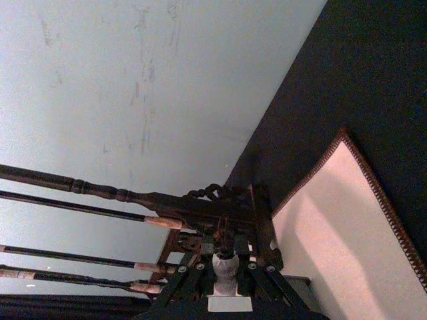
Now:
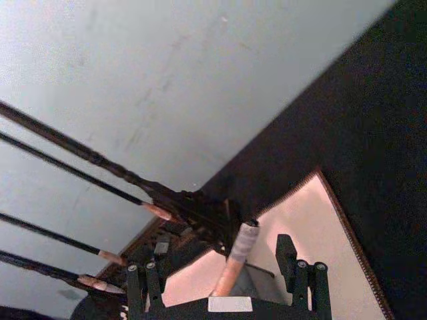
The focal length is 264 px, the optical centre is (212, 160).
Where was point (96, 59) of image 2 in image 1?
[71, 71]
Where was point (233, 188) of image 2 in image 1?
[260, 166]
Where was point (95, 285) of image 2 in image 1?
[148, 289]
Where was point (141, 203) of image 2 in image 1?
[144, 219]
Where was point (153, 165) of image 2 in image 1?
[175, 159]
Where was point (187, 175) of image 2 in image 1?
[214, 159]
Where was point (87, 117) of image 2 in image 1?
[93, 131]
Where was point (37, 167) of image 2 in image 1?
hidden
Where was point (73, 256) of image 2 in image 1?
[143, 252]
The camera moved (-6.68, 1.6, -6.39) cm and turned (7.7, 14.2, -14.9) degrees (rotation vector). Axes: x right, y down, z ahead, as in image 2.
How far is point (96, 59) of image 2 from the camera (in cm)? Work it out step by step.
Same point in image 1: (71, 71)
Lens distortion: small
Without the rotation = (71, 71) rotated by (-7.7, -14.2, 14.9) degrees = (12, 52)
Disparity in x = 12 − 96 = -84 px
Pixels from centre = 12 − 212 = -200 px
Depth = (focal length × move right − pixels from centre × move ahead) ÷ disparity = (264 × (-6.68) − (-200) × (-6.39)) ÷ (-84) = (-1763.52 − 1278) ÷ (-84) = -3041.52 ÷ (-84) = 36.2 cm
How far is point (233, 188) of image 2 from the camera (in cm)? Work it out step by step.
Same point in image 1: (260, 166)
Lens distortion: small
Without the rotation = (260, 166) rotated by (-7.7, -14.2, 14.9) degrees = (187, 205)
Disparity in x = 187 − 233 = -46 px
Pixels from centre = 187 − 212 = -25 px
Depth = (focal length × move right − pixels from centre × move ahead) ÷ disparity = (264 × (-6.68) − (-25) × (-6.39)) ÷ (-46) = (-1763.52 − 159.75) ÷ (-46) = -1923.27 ÷ (-46) = 41.8 cm
